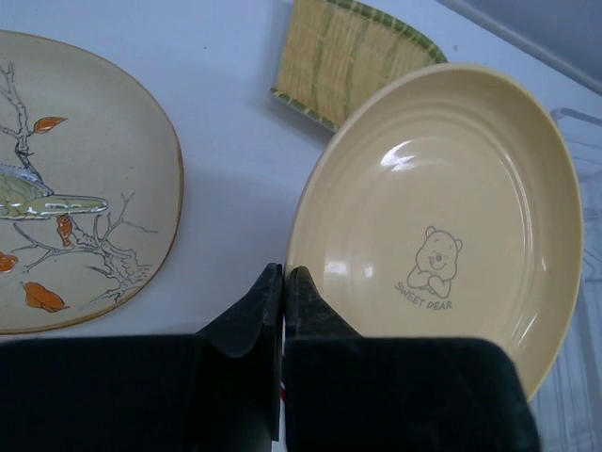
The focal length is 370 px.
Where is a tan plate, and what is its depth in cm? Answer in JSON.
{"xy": [90, 157], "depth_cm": 27.2}
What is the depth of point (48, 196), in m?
0.256
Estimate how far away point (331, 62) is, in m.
0.369
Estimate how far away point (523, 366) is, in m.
0.214
